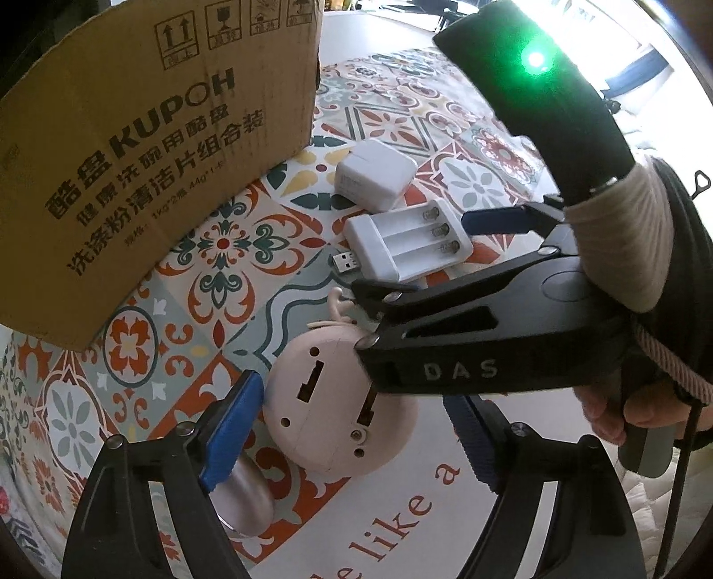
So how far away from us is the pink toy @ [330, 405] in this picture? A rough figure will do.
10 cm
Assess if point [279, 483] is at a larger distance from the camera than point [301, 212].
no
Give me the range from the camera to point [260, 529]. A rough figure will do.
9 cm
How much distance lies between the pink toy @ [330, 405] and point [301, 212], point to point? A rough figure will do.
12 cm
